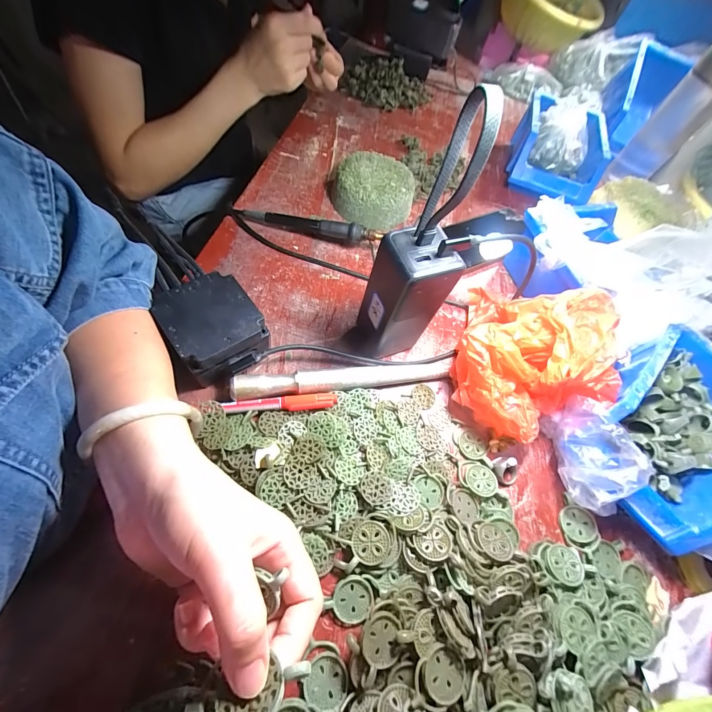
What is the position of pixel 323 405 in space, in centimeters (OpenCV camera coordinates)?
(-2.9, 4.4, 29.4)

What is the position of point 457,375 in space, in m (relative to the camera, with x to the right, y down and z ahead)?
(0.102, 0.020, 0.328)

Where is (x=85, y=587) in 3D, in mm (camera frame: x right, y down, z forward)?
(-186, 159, 224)

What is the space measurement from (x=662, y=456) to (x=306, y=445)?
324 millimetres

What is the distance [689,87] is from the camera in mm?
503

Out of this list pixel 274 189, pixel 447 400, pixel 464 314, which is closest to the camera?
pixel 447 400

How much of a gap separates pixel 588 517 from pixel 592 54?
3.305 ft

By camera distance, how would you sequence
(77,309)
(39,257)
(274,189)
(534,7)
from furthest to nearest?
(534,7) > (274,189) > (77,309) > (39,257)

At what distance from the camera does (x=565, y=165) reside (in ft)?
1.686

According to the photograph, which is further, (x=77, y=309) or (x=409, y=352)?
(x=409, y=352)

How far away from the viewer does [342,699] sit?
8.47 inches

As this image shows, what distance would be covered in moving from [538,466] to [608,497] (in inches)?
2.24

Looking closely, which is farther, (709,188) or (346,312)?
(709,188)

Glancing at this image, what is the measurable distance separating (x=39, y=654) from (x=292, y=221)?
422 millimetres

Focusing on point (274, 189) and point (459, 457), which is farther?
point (274, 189)

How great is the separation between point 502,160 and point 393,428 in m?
0.586

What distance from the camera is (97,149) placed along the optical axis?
0.422 meters

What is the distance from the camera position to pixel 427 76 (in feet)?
2.382

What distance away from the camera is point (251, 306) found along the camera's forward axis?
0.964 feet

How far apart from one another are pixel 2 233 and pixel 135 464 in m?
0.146

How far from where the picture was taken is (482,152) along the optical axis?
0.173 meters

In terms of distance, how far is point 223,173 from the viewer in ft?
2.010

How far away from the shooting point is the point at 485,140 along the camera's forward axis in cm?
16.7
